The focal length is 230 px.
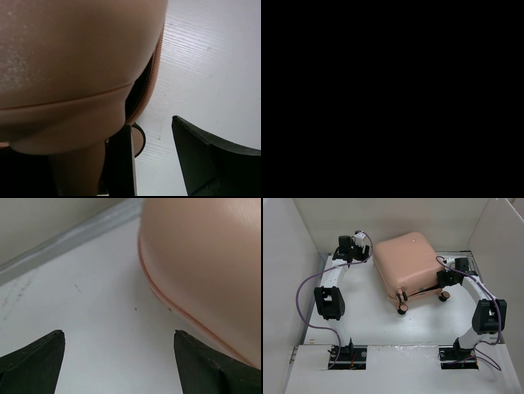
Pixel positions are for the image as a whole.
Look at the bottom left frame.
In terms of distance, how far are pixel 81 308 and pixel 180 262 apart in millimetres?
231

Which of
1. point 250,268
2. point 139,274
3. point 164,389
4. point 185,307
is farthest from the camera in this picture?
point 139,274

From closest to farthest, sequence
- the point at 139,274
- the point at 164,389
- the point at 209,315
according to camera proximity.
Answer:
the point at 209,315 → the point at 164,389 → the point at 139,274

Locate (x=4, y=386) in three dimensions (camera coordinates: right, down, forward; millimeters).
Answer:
(-43, 31, 76)

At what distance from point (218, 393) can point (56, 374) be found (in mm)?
94

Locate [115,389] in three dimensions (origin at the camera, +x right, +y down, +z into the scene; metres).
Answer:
(-0.022, 0.138, 0.334)

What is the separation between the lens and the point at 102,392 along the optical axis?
0.334 metres

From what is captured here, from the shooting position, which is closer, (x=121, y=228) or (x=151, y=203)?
(x=151, y=203)

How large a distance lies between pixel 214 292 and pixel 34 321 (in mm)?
299

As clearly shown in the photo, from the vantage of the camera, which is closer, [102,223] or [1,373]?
[1,373]

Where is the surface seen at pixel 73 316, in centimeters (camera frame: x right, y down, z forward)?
(-9.1, 3.3, 36.5)

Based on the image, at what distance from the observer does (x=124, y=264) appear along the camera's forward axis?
38.0 cm

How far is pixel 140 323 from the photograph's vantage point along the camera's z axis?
0.354 m

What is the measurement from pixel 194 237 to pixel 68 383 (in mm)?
285

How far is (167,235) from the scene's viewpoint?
0.562 ft

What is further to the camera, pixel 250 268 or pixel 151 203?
pixel 151 203

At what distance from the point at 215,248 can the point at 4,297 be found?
35.3 cm

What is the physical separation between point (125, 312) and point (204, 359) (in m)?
0.272

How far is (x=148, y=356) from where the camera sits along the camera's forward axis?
0.342 m

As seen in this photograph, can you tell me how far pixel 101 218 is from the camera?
40.6 cm

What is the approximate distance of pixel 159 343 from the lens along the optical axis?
345mm

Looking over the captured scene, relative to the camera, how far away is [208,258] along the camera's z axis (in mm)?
158

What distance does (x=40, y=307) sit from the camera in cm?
37.2
